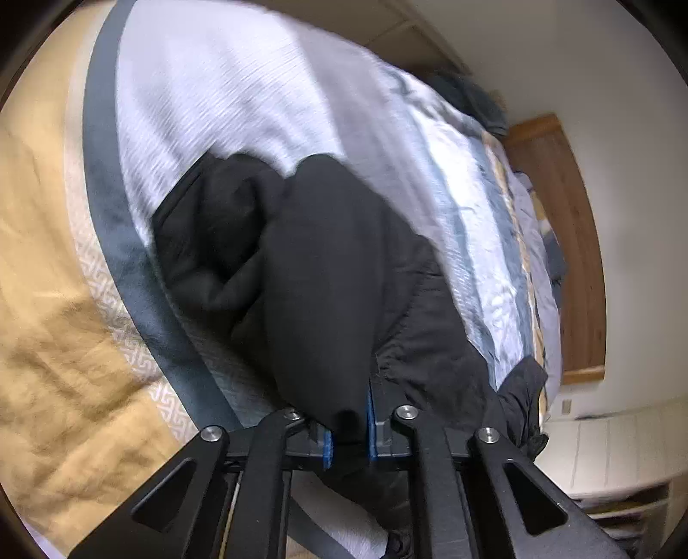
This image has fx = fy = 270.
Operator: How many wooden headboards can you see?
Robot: I can see one wooden headboard.
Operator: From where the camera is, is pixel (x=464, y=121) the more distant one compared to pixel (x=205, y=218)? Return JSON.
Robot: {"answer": true}
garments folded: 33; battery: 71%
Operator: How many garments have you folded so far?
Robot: 33 garments.
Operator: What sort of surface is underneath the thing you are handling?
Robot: It is a bed covered with striped fabric bedding.
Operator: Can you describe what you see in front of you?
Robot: I see a black piece of clothing, which looks like a jacket, bunched up on a bed with striped bedding in yellow, white, grey and blue. My dark gripper is at the bottom of the view, right up against the clothing. A wooden headboard and a pale wall are in the background.
